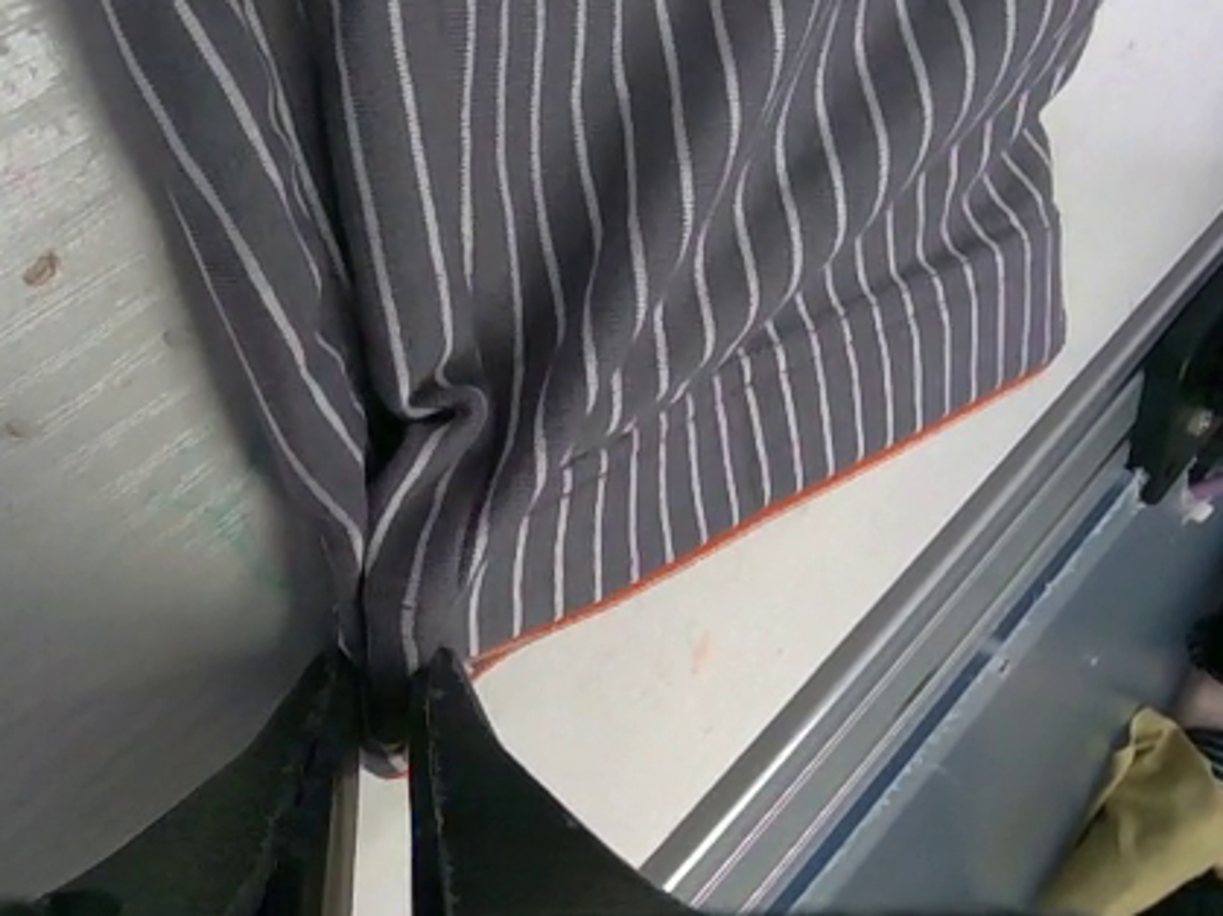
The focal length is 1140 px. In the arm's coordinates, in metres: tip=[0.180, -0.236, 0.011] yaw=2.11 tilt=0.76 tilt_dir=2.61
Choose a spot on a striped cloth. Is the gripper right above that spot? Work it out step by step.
Striped cloth: at (599, 161)
Where the gripper would land: (366, 638)
Error right in the image ≈ 0.034 m
Error up in the image ≈ 0.059 m
Image right, in the arm's axes = (cos(yaw), sin(yaw)) = (cos(2.11), sin(2.11)) = (-0.513, 0.858)
Image up, in the arm's axes = (-sin(yaw), cos(yaw)) = (-0.858, -0.513)
Move = error right × image right + error up × image up = 0.034 × (-0.513, 0.858) + 0.059 × (-0.858, -0.513) = (-0.068, -0.001) m
Goal = tip + move = (0.180, -0.236) + (-0.068, -0.001) = (0.112, -0.237) m
Length of the move = √((-0.068)² + (-0.001)²) = 0.068 m
Lined up (within 0.02 m)? 0.068 ≥ 0.02, so no
